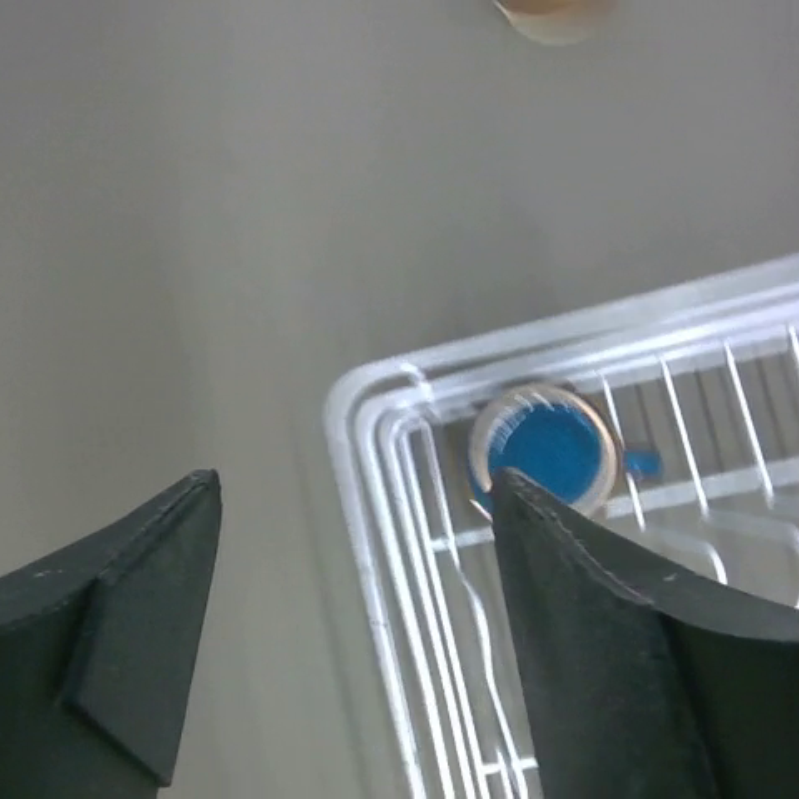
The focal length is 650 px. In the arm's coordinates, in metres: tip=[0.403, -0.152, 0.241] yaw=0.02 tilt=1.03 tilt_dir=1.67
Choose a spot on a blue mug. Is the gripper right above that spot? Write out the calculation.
Blue mug: pixel (543, 431)
Going straight down, the gripper lands at: (408, 494)
Offset right in the picture: about 0.058 m
Offset up in the picture: about 0.023 m
Picture right, in the arm's axes = (cos(yaw), sin(yaw)) = (cos(0.02), sin(0.02)) = (1.000, 0.020)
Picture up, in the arm's axes = (-sin(yaw), cos(yaw)) = (-0.020, 1.000)
Move = offset right * picture right + offset up * picture up = 0.058 * (1.000, 0.020) + 0.023 * (-0.020, 1.000) = (0.058, 0.024) m
Target = tip + move = (0.403, -0.152) + (0.058, 0.024) = (0.461, -0.128) m
Length of the move = sqrt(0.058^2 + 0.024^2) = 0.063 m
Lined up (within 0.02 m)? 0.063 >= 0.02, so no
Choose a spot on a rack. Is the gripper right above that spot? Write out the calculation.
Rack: pixel (746, 378)
Going straight down, the gripper lands at: (408, 494)
Offset right in the picture: about 0.175 m
Offset up in the picture: about 0.059 m
Picture right, in the arm's axes = (cos(yaw), sin(yaw)) = (cos(0.02), sin(0.02)) = (1.000, 0.020)
Picture up, in the arm's axes = (-sin(yaw), cos(yaw)) = (-0.020, 1.000)
Move = offset right * picture right + offset up * picture up = 0.175 * (1.000, 0.020) + 0.059 * (-0.020, 1.000) = (0.174, 0.062) m
Target = tip + move = (0.403, -0.152) + (0.174, 0.062) = (0.577, -0.090) m
Length of the move = sqrt(0.174^2 + 0.062^2) = 0.185 m
Lined up (within 0.02 m)? 0.185 >= 0.02, so no
